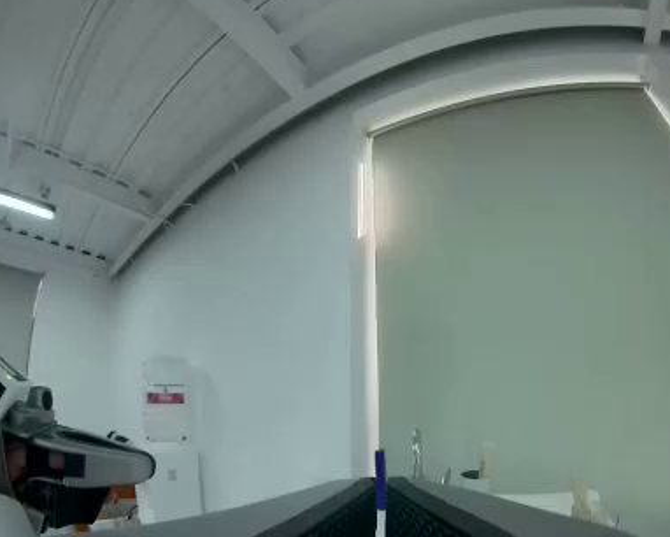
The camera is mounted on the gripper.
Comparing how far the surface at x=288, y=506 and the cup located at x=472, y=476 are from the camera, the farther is the cup located at x=472, y=476.
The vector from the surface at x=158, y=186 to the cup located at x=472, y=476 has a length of two hundred ninety centimetres.
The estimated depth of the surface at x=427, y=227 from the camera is one hundred seven centimetres.
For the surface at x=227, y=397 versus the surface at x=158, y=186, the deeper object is the surface at x=158, y=186.
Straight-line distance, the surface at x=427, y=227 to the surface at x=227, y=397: one hundred nineteen centimetres.
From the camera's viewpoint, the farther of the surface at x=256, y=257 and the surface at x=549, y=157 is the surface at x=256, y=257.
